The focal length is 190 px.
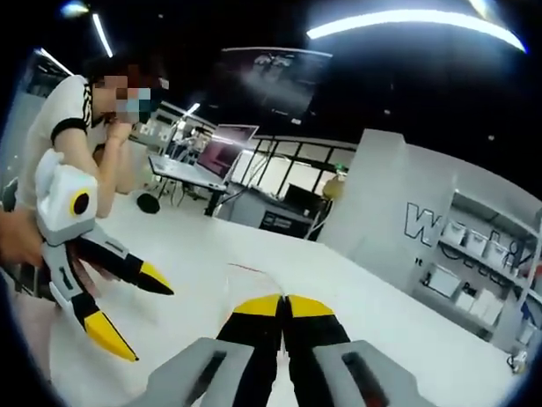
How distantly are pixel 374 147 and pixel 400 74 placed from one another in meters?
1.406

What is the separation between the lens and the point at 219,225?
64.5cm

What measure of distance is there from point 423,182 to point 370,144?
43.90 inches

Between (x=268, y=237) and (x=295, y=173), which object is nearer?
(x=268, y=237)

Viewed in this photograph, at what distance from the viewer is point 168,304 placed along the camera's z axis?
0.667ft

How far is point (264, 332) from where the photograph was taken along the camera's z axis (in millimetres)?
65

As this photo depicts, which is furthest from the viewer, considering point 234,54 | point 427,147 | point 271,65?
point 427,147

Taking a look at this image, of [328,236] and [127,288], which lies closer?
[127,288]

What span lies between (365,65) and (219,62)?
2.023 metres

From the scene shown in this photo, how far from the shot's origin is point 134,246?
278 millimetres

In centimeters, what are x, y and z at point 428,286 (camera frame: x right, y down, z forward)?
(179.6, 93.8, 137.6)

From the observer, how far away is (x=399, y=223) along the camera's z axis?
2170 millimetres

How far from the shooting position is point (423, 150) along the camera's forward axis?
6.791ft

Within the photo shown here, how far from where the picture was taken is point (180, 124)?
4700 millimetres

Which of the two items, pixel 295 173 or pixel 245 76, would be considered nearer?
pixel 245 76

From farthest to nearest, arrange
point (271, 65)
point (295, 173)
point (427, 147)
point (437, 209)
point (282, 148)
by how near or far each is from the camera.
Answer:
point (282, 148)
point (295, 173)
point (427, 147)
point (437, 209)
point (271, 65)

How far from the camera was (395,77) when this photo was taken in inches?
59.36

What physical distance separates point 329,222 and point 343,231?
28.6cm

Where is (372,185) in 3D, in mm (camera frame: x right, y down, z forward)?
(1564, -289, 2558)

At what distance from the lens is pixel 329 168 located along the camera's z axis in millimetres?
3970

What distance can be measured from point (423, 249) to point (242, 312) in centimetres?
274.6

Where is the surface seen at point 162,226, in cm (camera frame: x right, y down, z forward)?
(-28.0, 5.8, 41.8)

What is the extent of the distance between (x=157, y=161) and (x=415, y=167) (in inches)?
119.48
